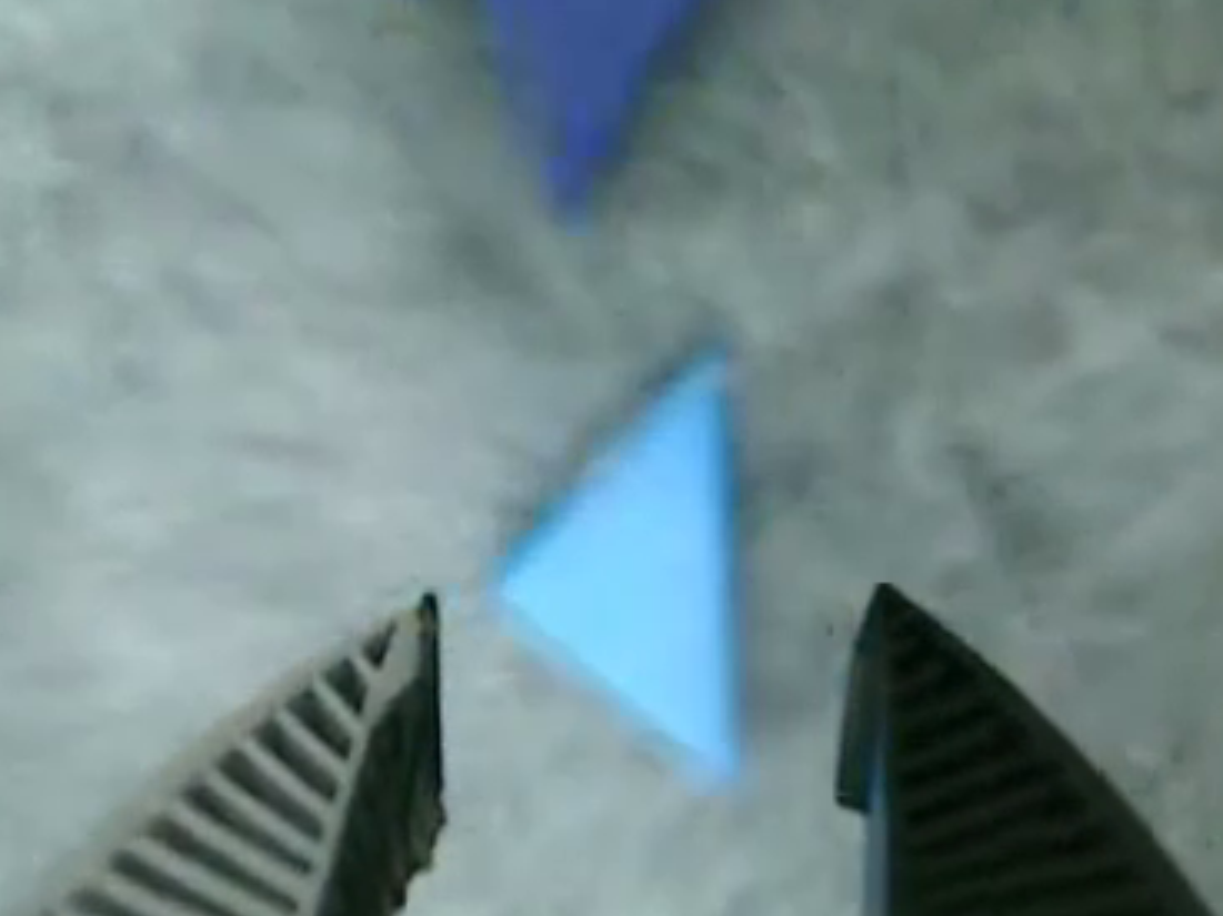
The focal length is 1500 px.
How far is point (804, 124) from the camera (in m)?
0.144
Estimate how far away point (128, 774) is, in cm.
16.7
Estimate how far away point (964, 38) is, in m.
0.141
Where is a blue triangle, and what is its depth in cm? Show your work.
Location: (614, 581)
Endpoints: (500, 577), (730, 569)
Size in the image = √((730 − 500)² + (577 − 569)²) = 230 px
Physical size ≈ 2.3 cm
Depth = focal length × physical size ÷ size in the image = 1500 × 2.3 ÷ 230 = 15.0 cm
